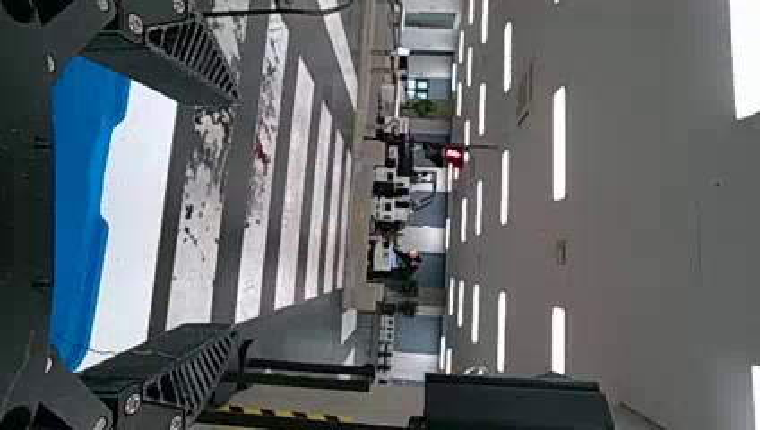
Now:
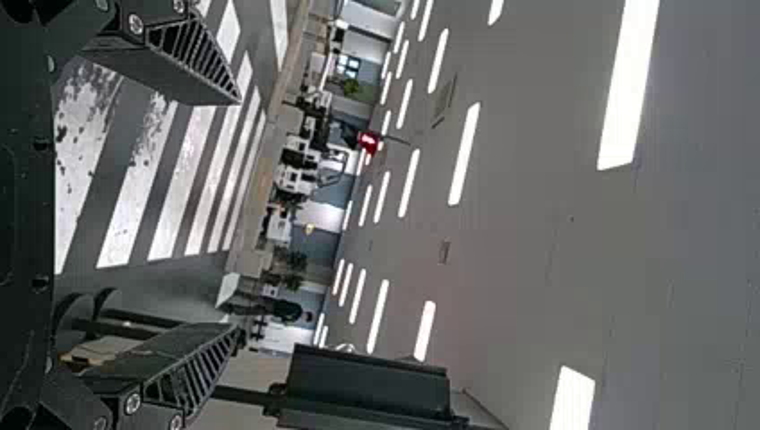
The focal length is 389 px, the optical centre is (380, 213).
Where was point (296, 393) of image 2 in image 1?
[438, 425]
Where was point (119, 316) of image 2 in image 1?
[260, 364]
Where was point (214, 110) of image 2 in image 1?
[305, 161]
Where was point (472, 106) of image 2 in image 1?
[557, 92]
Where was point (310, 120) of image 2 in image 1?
[393, 149]
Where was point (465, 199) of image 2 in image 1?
[571, 191]
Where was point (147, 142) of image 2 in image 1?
[256, 203]
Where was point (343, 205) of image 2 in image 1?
[441, 224]
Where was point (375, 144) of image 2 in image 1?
[461, 156]
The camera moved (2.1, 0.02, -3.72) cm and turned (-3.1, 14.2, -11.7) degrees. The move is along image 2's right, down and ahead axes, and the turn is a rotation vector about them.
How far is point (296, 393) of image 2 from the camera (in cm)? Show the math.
In image 1: (438, 425)
Lens distortion: small
With the camera's turn undone = (438, 425) rotated by (3.1, -14.2, 11.7) degrees = (300, 397)
Parallax in x = 300 − 296 = 4 px, too small to triangulate
Depth by eye ≈ 153.1 cm
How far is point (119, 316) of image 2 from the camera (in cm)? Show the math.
In image 1: (260, 364)
Lens distortion: small
With the camera's turn undone = (260, 364) rotated by (3.1, -14.2, 11.7) degrees = (116, 317)
Parallax in x = 116 − 119 = -3 px, too small to triangulate
Depth by eye ≈ 233.0 cm
